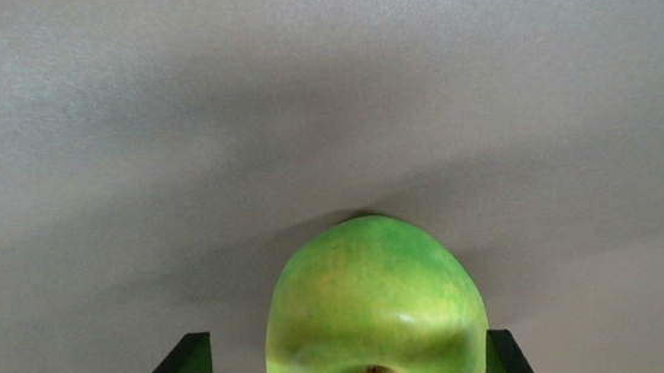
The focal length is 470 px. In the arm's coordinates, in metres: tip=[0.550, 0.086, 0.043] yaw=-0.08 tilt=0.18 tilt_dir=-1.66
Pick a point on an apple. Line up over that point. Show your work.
Apple: at (375, 331)
Where the gripper would land: (349, 339)
Gap right in the picture ~ 0.010 m
Gap up in the picture ~ 0.018 m
Picture right, in the arm's axes = (cos(yaw), sin(yaw)) = (cos(-0.08), sin(-0.08)) = (0.997, -0.080)
Picture up, in the arm's axes = (-sin(yaw), cos(yaw)) = (0.080, 0.997)
Move = gap right * picture right + gap up * picture up = 0.010 * (0.997, -0.080) + 0.018 * (0.080, 0.997) = (0.011, 0.017) m
New position = tip + move = (0.550, 0.086) + (0.011, 0.017) = (0.561, 0.103) m
Distance to move = sqrt(0.011**2 + 0.017**2) = 0.02025 m
Lined up to begin with (within 0.02 m)? 0.02025 >= 0.02, so no
